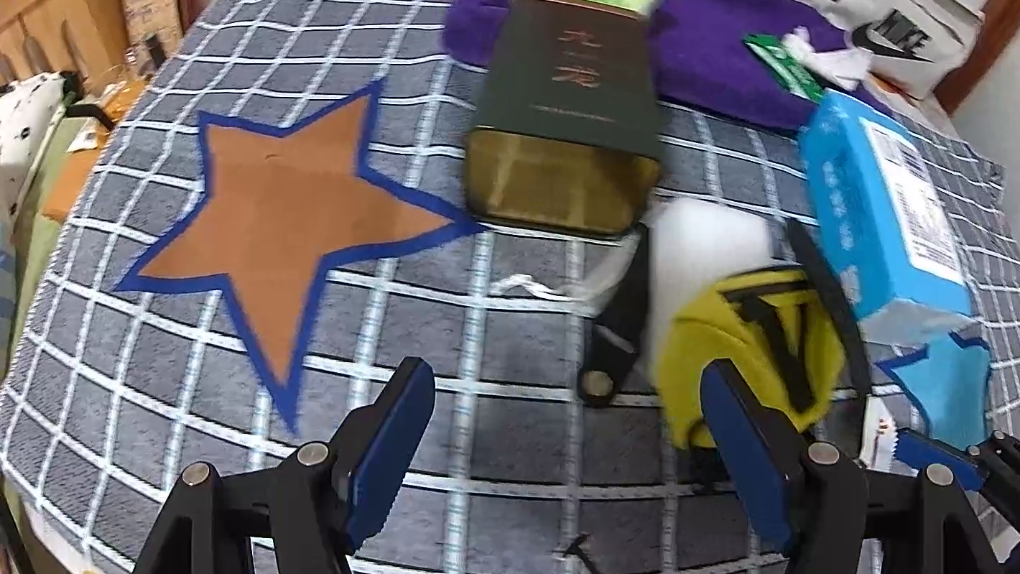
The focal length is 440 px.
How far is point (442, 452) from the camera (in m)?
0.151
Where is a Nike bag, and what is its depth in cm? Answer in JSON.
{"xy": [891, 16], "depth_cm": 35.5}
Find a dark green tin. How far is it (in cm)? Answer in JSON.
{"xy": [567, 110], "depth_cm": 16.9}
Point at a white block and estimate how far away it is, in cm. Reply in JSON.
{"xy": [697, 239], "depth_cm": 17.9}
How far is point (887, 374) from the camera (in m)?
0.208
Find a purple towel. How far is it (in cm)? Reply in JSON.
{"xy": [718, 38], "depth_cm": 34.6}
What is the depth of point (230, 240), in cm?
17.2
